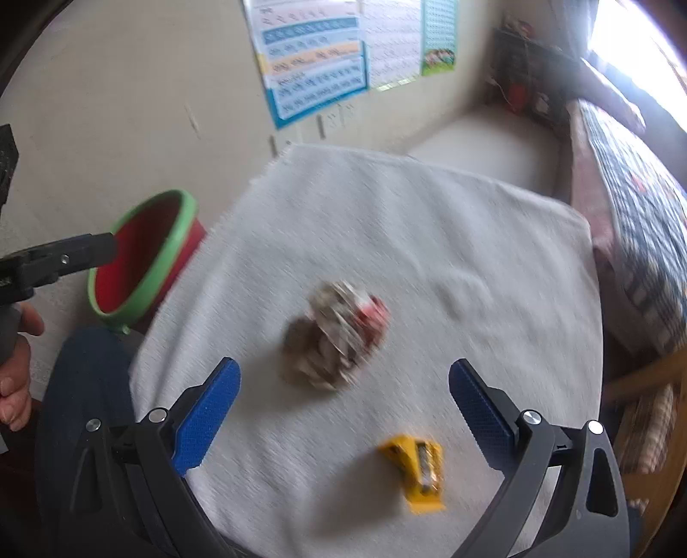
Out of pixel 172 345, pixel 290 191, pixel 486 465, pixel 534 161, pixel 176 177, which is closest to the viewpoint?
pixel 486 465

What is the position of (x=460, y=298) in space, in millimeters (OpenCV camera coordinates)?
(116, 8, 248)

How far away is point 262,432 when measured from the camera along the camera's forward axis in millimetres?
201

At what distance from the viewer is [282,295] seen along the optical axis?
0.268 meters

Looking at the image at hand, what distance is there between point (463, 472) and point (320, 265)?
0.249 meters

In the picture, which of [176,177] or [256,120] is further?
[256,120]

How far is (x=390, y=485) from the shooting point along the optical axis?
17.0 centimetres

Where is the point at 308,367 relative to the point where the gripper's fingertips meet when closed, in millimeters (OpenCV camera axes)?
(-31, 26, 79)

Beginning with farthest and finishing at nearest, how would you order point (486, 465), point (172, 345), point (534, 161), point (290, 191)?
point (534, 161) > point (290, 191) > point (172, 345) > point (486, 465)

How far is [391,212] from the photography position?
31.3cm

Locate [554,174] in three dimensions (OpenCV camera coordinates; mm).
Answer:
(1179, -651, 1025)

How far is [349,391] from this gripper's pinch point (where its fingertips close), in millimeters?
100

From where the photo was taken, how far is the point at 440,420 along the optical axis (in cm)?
19.4

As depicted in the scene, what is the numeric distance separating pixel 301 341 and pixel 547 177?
1.527 meters

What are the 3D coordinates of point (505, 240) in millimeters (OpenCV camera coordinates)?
(199, -62, 280)

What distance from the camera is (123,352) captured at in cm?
24.3

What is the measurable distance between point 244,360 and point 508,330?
0.859 ft

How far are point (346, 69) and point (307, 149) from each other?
0.466m

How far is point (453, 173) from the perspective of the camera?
0.348 meters

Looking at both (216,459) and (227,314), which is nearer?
(216,459)

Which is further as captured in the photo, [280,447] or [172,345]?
[172,345]

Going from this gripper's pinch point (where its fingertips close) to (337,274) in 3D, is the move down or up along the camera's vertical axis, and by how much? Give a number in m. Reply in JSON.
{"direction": "up", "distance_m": 0.053}

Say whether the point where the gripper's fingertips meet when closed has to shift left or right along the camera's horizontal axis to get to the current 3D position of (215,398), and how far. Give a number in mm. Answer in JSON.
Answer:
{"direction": "left", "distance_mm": 50}

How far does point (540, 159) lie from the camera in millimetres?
1098

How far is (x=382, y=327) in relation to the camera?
19.3 cm

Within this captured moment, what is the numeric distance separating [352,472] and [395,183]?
34.7cm

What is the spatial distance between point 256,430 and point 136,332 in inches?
8.78
